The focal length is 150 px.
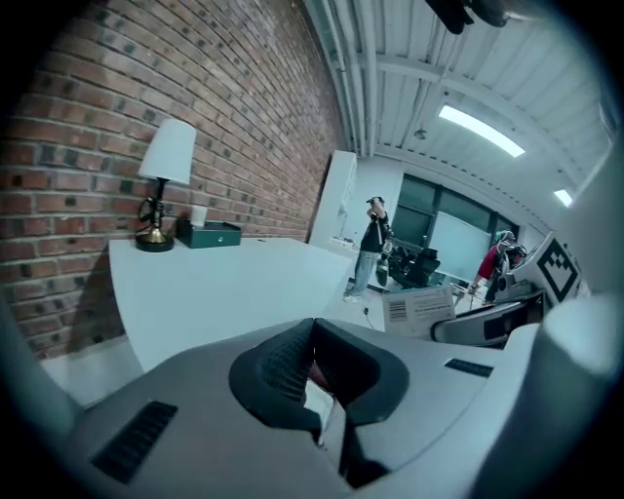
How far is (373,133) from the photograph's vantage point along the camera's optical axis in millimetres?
2028

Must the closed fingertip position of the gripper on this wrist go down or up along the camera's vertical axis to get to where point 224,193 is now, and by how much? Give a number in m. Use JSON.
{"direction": "up", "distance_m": 0.320}

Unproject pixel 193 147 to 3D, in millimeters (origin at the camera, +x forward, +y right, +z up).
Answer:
(434, -491, 398)

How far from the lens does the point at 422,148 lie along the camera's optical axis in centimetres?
236.4

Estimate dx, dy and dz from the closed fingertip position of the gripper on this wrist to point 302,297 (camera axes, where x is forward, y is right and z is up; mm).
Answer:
(296, -39, -99)

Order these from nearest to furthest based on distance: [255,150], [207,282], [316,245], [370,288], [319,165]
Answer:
[207,282] → [255,150] → [319,165] → [316,245] → [370,288]

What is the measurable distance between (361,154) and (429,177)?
1.761m

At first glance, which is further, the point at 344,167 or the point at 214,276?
the point at 344,167

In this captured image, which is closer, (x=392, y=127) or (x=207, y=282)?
(x=207, y=282)

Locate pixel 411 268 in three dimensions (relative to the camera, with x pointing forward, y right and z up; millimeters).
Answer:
(2686, 2029, -492)

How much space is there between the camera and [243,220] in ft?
2.826

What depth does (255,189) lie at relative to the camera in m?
0.877

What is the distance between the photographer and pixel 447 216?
9.178 ft

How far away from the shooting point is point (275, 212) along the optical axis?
1165 mm

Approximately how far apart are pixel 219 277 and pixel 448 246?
4.275 meters

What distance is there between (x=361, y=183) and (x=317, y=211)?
170.0 cm

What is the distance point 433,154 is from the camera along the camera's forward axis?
2.355 metres

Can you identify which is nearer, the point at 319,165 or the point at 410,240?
the point at 319,165

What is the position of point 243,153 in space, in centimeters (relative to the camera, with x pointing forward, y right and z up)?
(68.1, -38.4, 49.9)

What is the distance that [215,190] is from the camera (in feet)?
2.030

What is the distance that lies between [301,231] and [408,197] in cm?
289.5

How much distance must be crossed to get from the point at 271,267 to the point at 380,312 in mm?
2140

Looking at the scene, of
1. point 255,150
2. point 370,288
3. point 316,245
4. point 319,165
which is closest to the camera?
point 255,150

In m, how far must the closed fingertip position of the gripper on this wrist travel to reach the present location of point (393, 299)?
0.110

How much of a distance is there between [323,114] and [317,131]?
24.4 cm

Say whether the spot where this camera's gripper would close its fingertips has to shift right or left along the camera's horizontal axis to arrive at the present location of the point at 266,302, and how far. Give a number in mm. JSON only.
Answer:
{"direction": "left", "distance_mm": 121}

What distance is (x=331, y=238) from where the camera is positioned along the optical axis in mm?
1948
